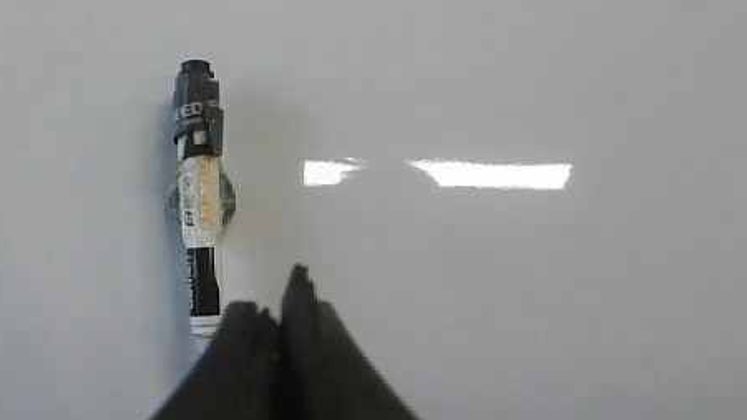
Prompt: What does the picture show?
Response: A marker with a black cap lies against a glossy, pale surface with bright light reflections, and a dark gripper is at the bottom edge.

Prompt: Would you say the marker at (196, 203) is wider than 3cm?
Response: No

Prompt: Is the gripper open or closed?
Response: The gripper looks closed.

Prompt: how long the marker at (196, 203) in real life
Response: 12.3cm

